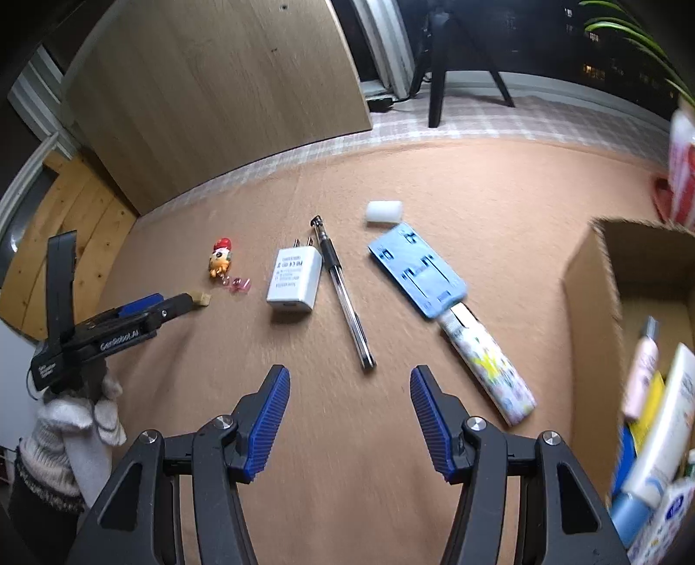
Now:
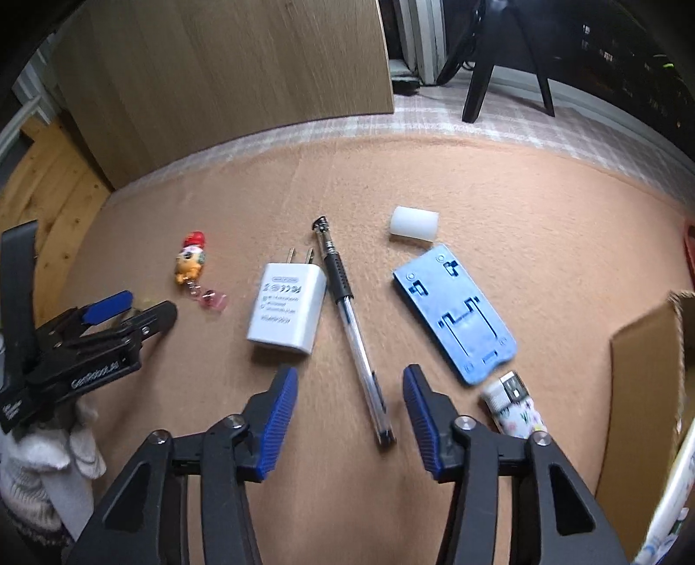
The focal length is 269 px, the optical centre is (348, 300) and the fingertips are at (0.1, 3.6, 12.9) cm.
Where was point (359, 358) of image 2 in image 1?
[346, 307]
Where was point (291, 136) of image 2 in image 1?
[292, 158]
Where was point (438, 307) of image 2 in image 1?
[401, 265]
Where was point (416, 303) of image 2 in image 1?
[386, 265]
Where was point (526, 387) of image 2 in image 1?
[476, 316]
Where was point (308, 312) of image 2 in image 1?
[308, 277]
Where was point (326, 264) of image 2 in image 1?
[321, 247]
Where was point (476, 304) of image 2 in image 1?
[430, 260]
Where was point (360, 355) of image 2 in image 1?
[347, 305]
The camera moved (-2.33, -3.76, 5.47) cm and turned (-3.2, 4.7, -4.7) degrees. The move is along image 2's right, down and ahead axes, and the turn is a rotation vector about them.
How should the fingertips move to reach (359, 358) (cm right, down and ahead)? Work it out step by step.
In image 1: (346, 307)
Lens distortion: small
Without the rotation = (346, 307) rotated by (3.2, -4.7, 4.7) degrees = (324, 291)
Shift in y = 291 - 358 = -67 px
Pixels from centre = 291 - 300 = -9 px
Depth = (focal length × move down - pixels from centre × move ahead) / shift = (269 × (-3.76) - (-9) × 5.47) / (-67) = (-1011.44 - (-49.23)) / (-67) = -962.21 / (-67) = 14.4 cm
Right of the camera = (x - centre x) × depth / focal length = (359 - 348) × 14.4 / 269 = 0.6 cm
Down from the camera = (y - centre y) × depth / focal length = (358 - 300) × 14.4 / 269 = 3.1 cm
Offset = (right, down, depth) - fingertips = (0.6, 3.1, 14.4) - (0.1, 3.6, 12.9) = (0.5, -0.5, 1.5) cm
If I closed now, would that point be between the fingertips? maybe
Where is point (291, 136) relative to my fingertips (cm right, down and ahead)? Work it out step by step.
In image 1: (292, 158)
Lens distortion: too large to triangulate
Depth ≈ 25.3 cm
Right of the camera ≈ -6.3 cm
Down from the camera ≈ -18.3 cm
Offset = (right, down, depth) - fingertips = (-6.3, -18.3, 25.3) - (0.1, 3.6, 12.9) = (-6.4, -21.9, 12.4) cm
If I closed now, would that point be between the fingertips? no
